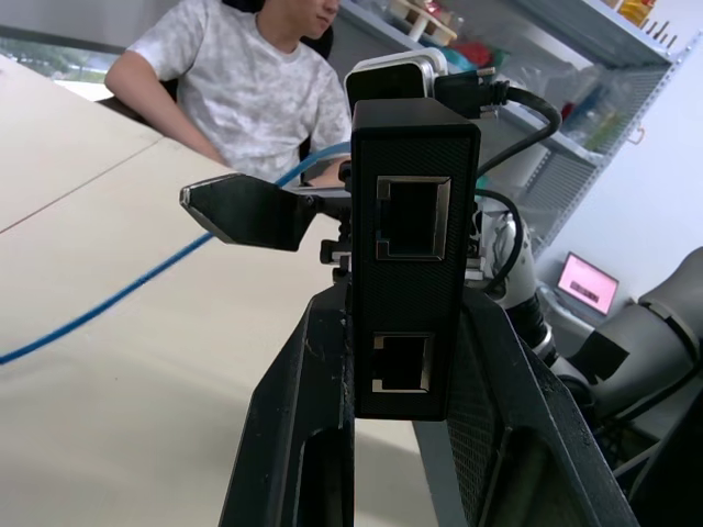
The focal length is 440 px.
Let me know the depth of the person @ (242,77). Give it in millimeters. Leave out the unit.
941
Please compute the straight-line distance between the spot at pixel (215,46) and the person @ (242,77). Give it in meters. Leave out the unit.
0.078
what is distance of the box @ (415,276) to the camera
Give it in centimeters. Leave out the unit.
8.1
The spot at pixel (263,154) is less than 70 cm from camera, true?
No
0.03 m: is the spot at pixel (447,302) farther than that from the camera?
Yes
